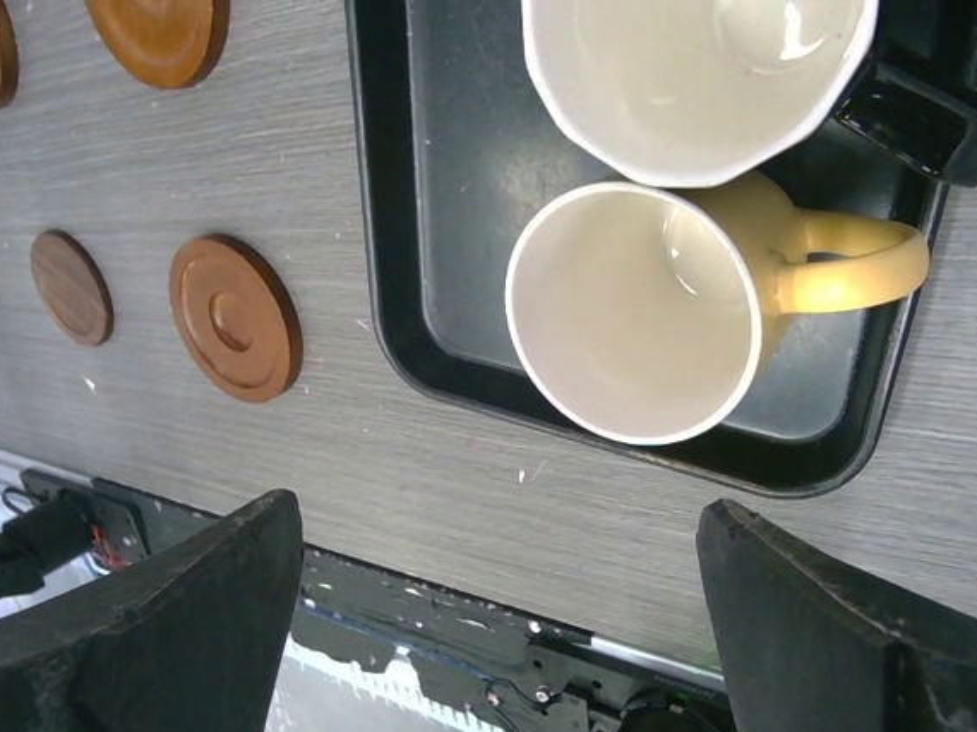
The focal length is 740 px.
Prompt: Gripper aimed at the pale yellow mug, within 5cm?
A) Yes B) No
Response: B) No

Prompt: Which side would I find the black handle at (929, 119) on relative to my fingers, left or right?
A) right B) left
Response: A) right

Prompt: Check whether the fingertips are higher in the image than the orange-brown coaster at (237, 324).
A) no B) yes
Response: A) no

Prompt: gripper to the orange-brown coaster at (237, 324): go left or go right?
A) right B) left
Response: B) left

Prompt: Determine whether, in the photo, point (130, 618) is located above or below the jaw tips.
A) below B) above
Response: A) below

